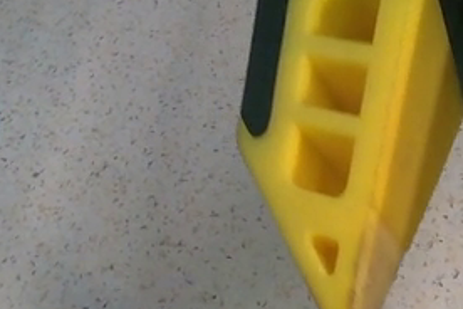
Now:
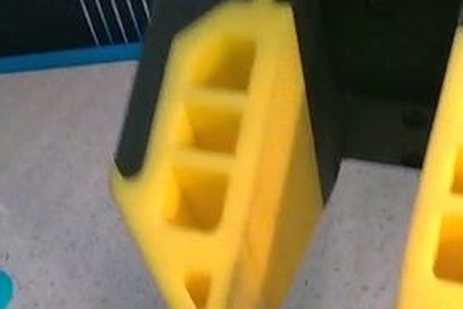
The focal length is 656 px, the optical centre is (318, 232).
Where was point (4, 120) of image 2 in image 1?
out of view
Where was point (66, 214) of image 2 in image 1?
[39, 32]
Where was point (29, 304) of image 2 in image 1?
[15, 137]
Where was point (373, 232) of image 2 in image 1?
hidden
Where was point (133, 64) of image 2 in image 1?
out of view
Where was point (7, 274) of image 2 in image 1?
out of view
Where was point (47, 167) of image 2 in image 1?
out of view
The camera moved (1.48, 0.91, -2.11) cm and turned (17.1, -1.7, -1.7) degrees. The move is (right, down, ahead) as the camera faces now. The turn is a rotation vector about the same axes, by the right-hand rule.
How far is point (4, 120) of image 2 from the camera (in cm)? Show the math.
In image 1: out of view, so can't triangulate
Depth ≈ 63.7 cm
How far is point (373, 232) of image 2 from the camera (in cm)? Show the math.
In image 1: hidden, so can't triangulate
Depth ≈ 41.7 cm
